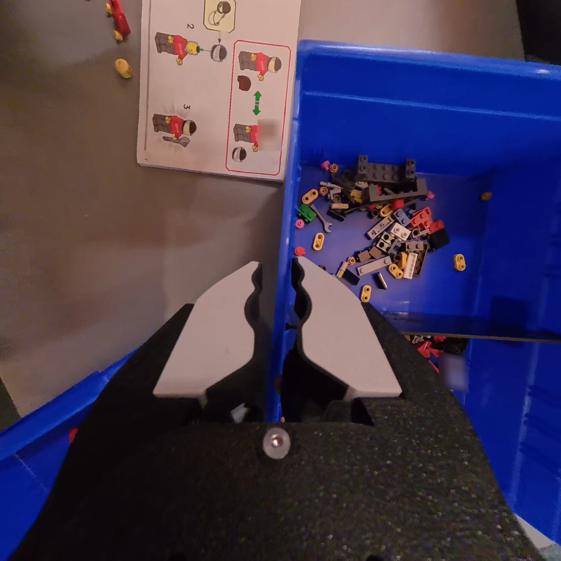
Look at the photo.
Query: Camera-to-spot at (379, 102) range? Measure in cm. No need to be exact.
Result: 14
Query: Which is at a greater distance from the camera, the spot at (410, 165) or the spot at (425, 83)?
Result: spot at (410, 165)
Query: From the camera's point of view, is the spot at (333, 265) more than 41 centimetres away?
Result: Nope
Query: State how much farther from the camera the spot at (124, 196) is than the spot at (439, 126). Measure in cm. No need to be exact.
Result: 5
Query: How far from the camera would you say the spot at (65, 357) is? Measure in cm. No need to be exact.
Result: 22
